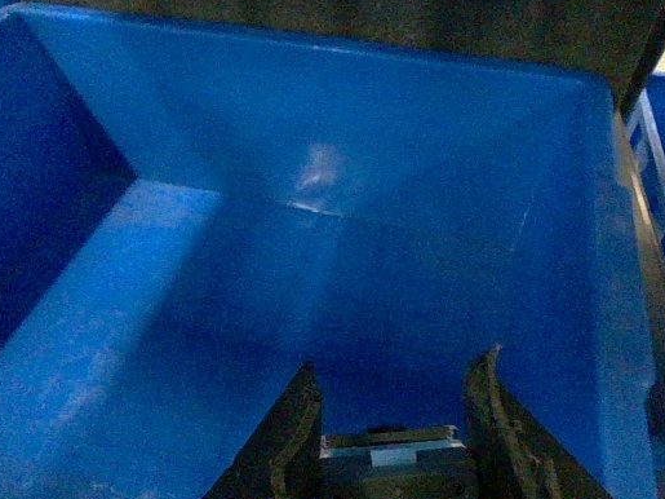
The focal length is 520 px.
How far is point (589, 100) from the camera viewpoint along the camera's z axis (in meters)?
0.32

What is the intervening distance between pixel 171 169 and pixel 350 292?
0.725 feet

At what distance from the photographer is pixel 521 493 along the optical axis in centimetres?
6.9

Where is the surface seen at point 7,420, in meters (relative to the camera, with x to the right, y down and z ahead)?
(-0.230, 0.121, 0.366)

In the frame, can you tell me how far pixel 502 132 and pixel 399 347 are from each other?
0.583ft

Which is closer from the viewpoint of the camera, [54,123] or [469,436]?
[469,436]

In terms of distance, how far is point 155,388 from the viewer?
383mm

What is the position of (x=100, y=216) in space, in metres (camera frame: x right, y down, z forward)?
(-0.222, -0.032, 0.500)

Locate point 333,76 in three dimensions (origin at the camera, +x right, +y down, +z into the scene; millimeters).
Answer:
(1, -127, 382)

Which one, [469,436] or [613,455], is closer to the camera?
[469,436]

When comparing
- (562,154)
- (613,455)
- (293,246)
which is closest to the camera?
(613,455)

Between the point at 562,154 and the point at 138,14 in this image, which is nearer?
the point at 562,154

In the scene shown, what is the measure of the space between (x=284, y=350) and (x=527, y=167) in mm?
232

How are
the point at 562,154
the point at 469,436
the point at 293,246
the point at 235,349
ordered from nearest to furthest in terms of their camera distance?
the point at 469,436, the point at 562,154, the point at 235,349, the point at 293,246

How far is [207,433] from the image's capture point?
0.36 metres

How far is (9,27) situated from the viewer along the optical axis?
41.9 centimetres

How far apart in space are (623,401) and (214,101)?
367 millimetres

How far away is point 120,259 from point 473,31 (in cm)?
34.4

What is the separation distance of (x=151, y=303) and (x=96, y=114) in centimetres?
19.1

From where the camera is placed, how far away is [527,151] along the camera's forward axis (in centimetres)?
37.4

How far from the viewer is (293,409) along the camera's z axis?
0.262 ft

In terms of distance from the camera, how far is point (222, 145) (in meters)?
0.47

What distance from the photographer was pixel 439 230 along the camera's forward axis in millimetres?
457
